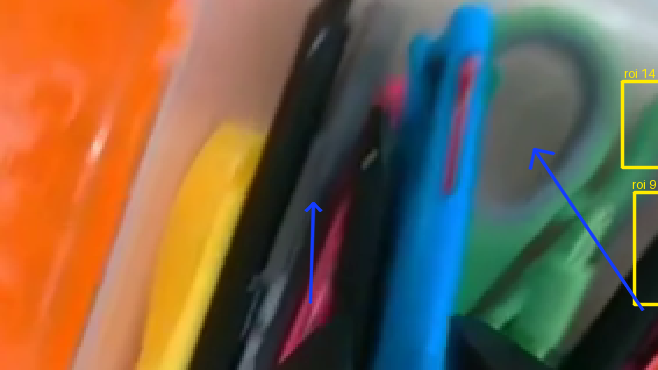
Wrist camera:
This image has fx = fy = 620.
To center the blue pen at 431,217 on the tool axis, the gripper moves 1cm right and 2cm up.
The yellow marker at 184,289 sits 5cm from the gripper's fingertips.
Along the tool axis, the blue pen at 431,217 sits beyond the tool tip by 1cm.
